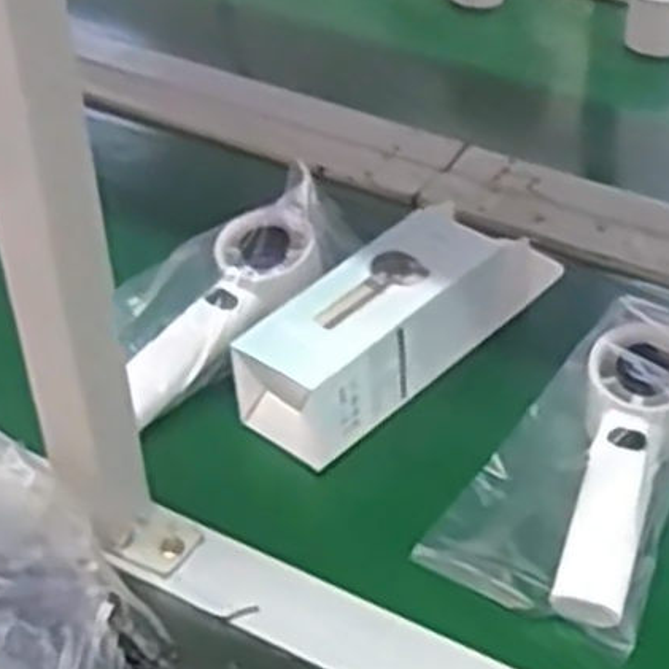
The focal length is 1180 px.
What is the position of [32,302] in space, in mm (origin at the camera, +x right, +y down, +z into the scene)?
(-123, -14, 502)

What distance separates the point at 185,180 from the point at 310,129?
0.331ft

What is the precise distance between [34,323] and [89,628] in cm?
12.7

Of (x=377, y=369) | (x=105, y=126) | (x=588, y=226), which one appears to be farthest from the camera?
(x=105, y=126)

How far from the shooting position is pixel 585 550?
561 mm

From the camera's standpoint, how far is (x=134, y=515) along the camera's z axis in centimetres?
59.9

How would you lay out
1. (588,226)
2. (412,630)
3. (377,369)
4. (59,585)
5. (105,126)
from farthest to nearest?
(105,126), (588,226), (377,369), (412,630), (59,585)

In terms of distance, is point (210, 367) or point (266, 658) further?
point (210, 367)

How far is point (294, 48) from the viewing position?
152.0 cm

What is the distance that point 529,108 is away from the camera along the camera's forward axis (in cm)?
160.6

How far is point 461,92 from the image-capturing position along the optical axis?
160.1 cm

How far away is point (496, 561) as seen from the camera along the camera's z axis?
0.57 metres

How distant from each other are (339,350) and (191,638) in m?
0.17

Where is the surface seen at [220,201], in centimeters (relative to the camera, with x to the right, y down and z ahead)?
(-8.4, -10.0, 89.0)

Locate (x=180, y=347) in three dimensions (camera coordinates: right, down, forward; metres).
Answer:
(-0.085, 0.007, 0.677)

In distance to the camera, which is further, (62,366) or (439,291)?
(439,291)

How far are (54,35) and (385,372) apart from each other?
0.28 metres

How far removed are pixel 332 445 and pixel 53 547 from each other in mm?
156

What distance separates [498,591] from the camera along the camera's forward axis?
1.823 feet

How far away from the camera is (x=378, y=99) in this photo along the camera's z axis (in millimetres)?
1591

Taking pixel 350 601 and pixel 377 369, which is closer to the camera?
pixel 350 601

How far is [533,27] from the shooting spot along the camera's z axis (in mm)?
1134

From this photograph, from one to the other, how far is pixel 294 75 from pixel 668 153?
0.54 metres
